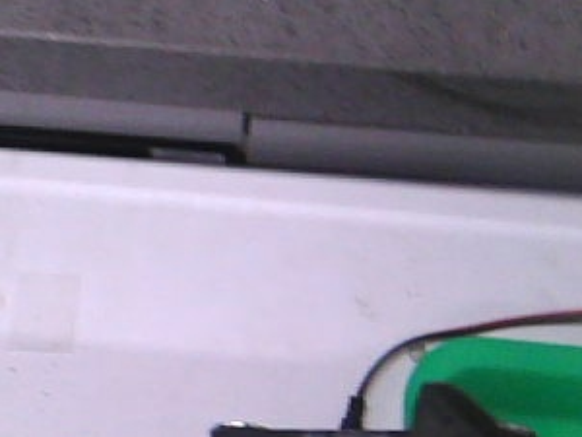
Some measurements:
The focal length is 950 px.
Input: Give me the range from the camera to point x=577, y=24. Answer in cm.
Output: 43.1 cm
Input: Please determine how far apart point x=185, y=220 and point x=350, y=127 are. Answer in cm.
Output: 9.1 cm
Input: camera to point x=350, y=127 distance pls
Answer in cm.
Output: 44.5 cm
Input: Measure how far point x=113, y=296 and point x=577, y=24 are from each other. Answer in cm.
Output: 23.8 cm
